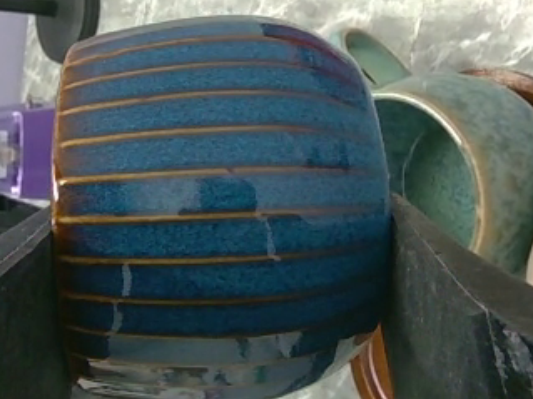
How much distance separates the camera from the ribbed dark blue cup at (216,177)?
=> ~109 millimetres
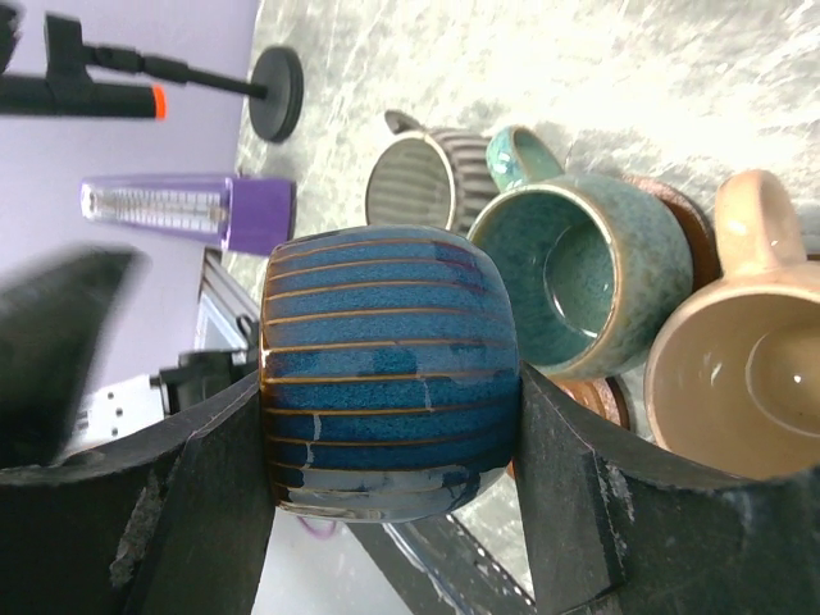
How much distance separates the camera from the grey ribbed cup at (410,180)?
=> ~353 millimetres
